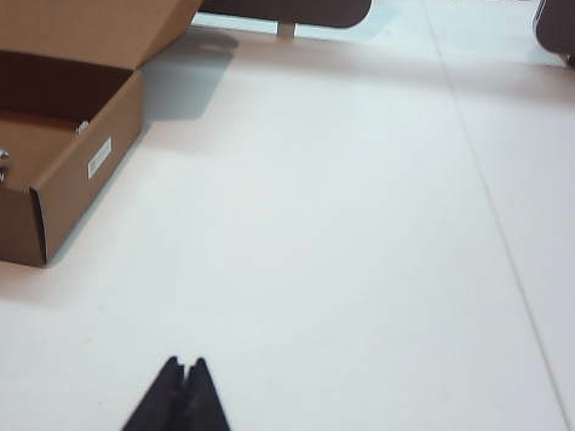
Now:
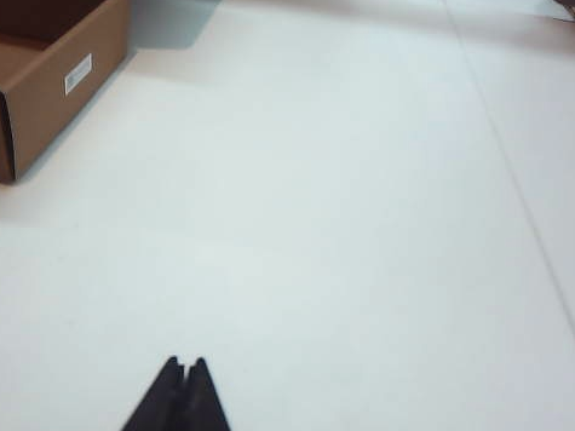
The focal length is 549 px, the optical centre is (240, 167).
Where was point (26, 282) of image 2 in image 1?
[60, 362]
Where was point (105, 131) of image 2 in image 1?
[125, 208]
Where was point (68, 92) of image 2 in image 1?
[91, 176]
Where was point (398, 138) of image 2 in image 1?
[396, 201]
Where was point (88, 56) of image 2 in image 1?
[108, 139]
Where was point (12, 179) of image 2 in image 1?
[44, 263]
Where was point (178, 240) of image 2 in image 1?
[194, 314]
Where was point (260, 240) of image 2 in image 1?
[269, 311]
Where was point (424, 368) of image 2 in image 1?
out of view
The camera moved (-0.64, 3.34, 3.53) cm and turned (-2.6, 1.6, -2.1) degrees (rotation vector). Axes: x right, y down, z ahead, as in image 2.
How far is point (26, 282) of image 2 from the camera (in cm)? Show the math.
In image 1: (60, 362)
Lens distortion: small
Without the rotation = (60, 362) rotated by (2.6, -1.6, 2.1) degrees = (39, 329)
Shift in y = 329 − 282 = 47 px
Pixels from centre = 329 − 167 = 162 px
Depth = (focal length × move down − pixels from centre × move ahead) ÷ shift = (549 × 3.34 − 162 × 3.53) ÷ 47 = (1833.66 − 571.86) ÷ 47 = 1261.8 ÷ 47 = 26.8 cm
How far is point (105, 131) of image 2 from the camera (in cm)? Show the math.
In image 1: (125, 208)
Lens distortion: small
Without the rotation = (125, 208) rotated by (2.6, -1.6, 2.1) degrees = (108, 179)
Shift in y = 179 − 131 = 48 px
Pixels from centre = 179 − 167 = 12 px
Depth = (focal length × move down − pixels from centre × move ahead) ÷ shift = (549 × 3.34 − 12 × 3.53) ÷ 48 = (1833.66 − 42.36) ÷ 48 = 1791.3 ÷ 48 = 37.3 cm
